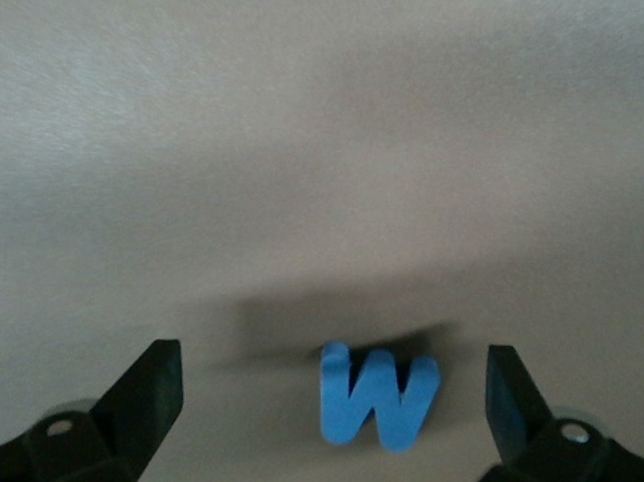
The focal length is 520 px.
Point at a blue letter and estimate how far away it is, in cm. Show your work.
Position in the image: (400, 411)
Edge pixels: (321, 391), (429, 405)
Apparent span = √((429 − 321)² + (405 − 391)²) = 109 px
Physical span ≈ 3.5 cm
Depth = focal length × physical span ÷ apparent span = 520 × 3.5 ÷ 109 = 16.7 cm
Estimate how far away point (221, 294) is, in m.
0.166
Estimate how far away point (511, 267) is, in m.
0.166
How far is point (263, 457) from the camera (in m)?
0.176
